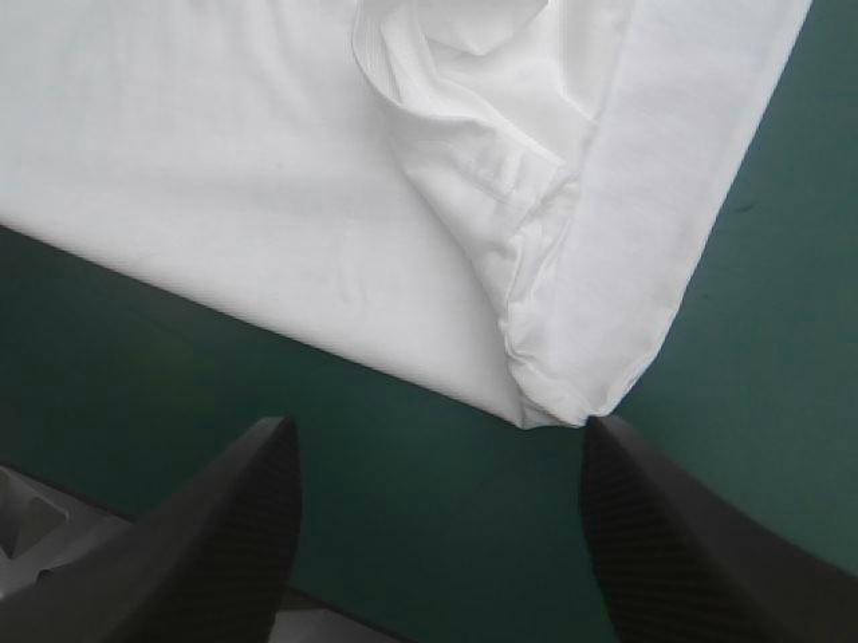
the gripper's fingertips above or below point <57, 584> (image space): above
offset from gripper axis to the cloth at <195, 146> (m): left: 0.110, then up: 0.026
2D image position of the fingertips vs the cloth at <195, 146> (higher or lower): lower
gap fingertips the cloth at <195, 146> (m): 0.240
